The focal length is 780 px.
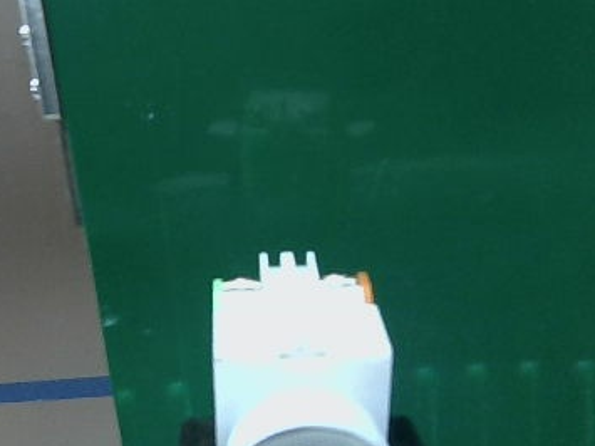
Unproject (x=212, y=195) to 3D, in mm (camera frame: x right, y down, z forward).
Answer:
(-23, -7, 208)

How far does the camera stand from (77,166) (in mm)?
204

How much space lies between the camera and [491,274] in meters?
0.22

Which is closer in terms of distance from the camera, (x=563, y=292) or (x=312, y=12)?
(x=312, y=12)

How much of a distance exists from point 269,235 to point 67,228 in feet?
0.36

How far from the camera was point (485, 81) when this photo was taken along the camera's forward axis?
0.20 metres

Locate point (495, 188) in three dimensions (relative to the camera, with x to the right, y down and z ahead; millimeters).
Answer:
(52, -9, 208)

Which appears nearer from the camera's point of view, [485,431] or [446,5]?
[446,5]

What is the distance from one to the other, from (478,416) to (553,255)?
0.182 feet

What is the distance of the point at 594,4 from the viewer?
188mm

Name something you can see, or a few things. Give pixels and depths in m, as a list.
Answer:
- button (305, 361): 0.144 m

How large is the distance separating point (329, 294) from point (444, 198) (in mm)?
59

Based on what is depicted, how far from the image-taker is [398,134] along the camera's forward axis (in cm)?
20.2

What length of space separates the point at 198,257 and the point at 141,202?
2.2 cm

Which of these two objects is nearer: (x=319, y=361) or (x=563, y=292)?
(x=319, y=361)

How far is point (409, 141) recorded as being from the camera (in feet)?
0.66

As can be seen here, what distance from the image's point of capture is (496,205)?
210mm

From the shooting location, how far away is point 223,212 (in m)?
0.21
